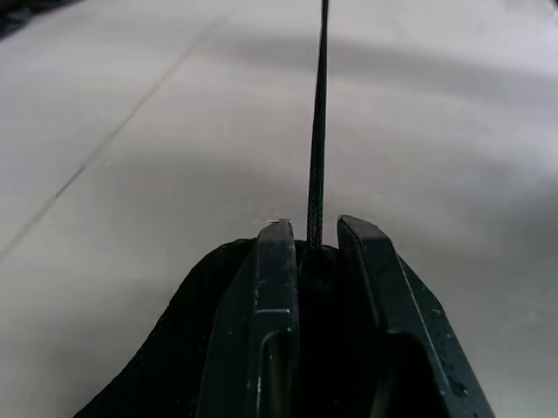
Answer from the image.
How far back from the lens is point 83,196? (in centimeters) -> It's about 18.8 cm away.
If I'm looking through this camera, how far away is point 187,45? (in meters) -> It's roughly 0.312 m from the lens.
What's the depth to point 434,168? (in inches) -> 8.3 in from the camera.
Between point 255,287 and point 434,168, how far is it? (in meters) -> I'd say 0.183 m.
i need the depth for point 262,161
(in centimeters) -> Roughly 21.0 cm.
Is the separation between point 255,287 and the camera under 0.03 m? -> no
